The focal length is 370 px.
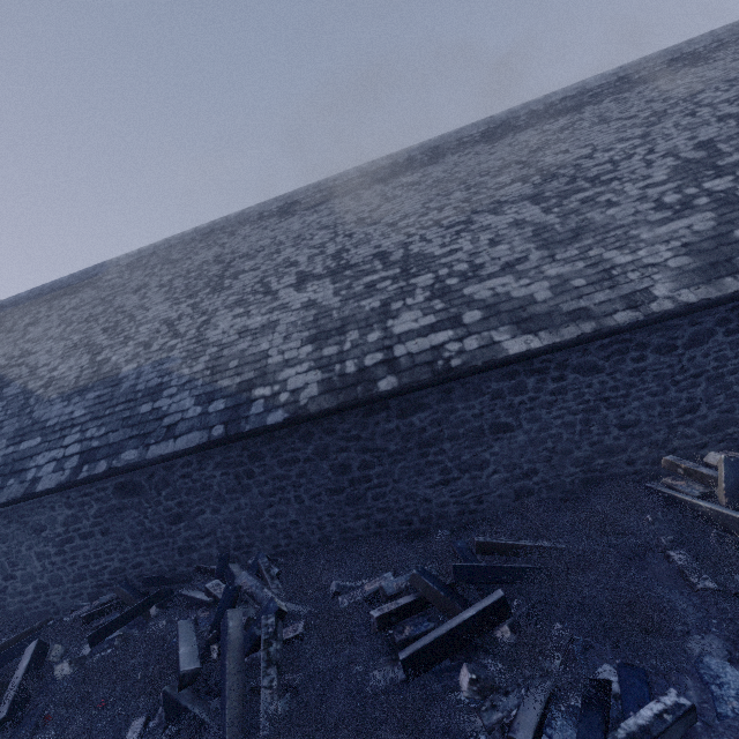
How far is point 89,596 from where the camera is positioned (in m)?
7.54

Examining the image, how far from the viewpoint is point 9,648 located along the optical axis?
631 cm

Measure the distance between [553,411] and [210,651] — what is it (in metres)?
6.08

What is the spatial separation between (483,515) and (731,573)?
3100 millimetres

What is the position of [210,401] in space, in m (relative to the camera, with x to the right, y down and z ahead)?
(-3.10, 0.62, 7.22)

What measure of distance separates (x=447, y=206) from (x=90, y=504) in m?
10.2

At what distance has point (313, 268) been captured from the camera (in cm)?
915

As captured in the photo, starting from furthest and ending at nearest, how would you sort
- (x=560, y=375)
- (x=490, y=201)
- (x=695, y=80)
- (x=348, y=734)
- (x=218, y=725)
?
(x=695, y=80) > (x=490, y=201) > (x=560, y=375) > (x=218, y=725) > (x=348, y=734)

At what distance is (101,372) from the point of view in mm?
8969

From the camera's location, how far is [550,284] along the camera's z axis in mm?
6492

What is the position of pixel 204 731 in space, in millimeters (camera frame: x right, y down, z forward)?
(-1839, 4045, 4129)

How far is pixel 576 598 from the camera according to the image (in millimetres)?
4172

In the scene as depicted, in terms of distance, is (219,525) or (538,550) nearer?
(538,550)

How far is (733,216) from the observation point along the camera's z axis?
6.19m

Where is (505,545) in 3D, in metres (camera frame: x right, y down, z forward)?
(1.88, 2.44, 5.11)

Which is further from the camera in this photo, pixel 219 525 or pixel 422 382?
pixel 219 525

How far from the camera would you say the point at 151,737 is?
4.29 m

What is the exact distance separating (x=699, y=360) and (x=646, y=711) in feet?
15.9

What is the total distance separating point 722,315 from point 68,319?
1566cm

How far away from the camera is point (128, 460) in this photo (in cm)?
687

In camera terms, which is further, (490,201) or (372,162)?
(372,162)

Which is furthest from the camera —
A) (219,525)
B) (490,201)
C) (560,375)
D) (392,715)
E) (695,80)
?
(695,80)

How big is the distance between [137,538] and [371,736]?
5895mm
